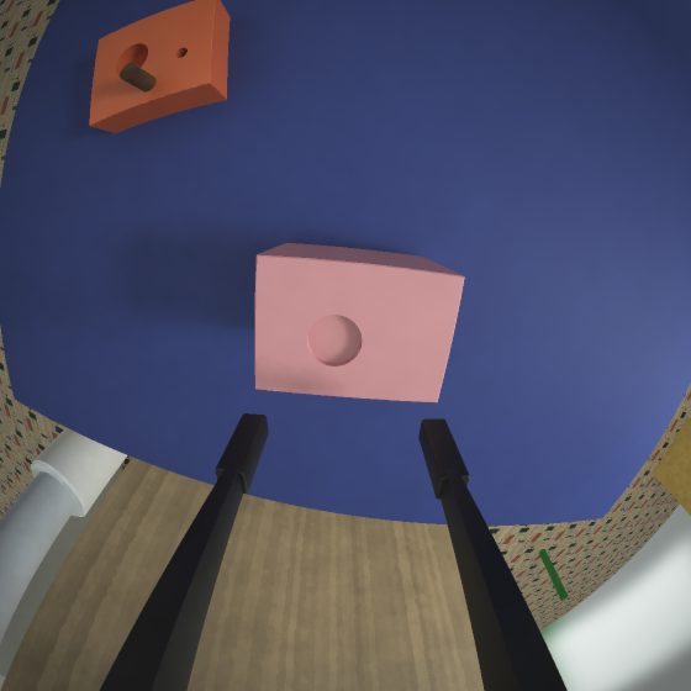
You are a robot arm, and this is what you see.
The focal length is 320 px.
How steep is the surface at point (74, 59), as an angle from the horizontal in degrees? 0
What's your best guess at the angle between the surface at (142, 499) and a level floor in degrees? 90
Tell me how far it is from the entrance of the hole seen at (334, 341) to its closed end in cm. 0.4
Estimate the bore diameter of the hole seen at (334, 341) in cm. 2.2
